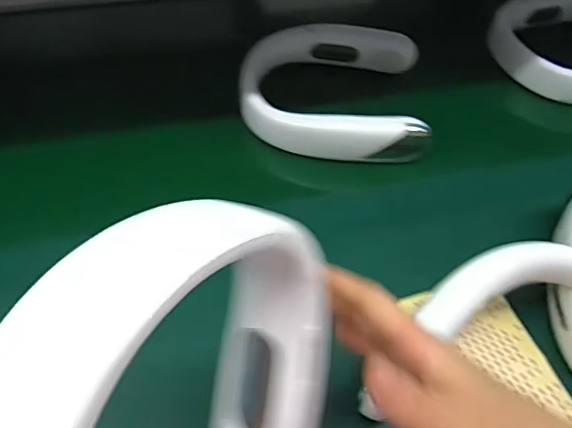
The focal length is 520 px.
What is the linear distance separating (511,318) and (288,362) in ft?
0.84

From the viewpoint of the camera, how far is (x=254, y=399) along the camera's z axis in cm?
28.2

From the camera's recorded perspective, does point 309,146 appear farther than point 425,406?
Yes

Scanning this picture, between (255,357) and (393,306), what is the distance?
76 millimetres

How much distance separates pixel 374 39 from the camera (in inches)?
24.05

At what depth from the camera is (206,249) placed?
0.17 m

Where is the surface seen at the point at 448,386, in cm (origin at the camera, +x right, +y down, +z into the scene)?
(7.4, 7.9, 25.1)

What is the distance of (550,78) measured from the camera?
0.64 meters

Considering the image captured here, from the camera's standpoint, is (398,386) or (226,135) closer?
(398,386)

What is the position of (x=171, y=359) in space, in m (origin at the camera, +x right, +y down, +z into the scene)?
(-0.081, 0.101, 0.367)

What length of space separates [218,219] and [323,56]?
1.591 ft

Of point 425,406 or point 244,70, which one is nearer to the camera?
point 425,406

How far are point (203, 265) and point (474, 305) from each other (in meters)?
0.28

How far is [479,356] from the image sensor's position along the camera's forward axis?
42.6 cm

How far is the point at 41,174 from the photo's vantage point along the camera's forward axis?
54.9cm

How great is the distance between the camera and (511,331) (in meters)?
0.44

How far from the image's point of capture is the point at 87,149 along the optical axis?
561 mm

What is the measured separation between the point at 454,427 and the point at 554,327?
0.24 m

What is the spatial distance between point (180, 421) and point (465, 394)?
200 mm

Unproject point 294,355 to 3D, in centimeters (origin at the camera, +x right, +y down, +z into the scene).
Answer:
(0.4, 7.1, 27.0)

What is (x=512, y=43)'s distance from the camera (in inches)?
26.41
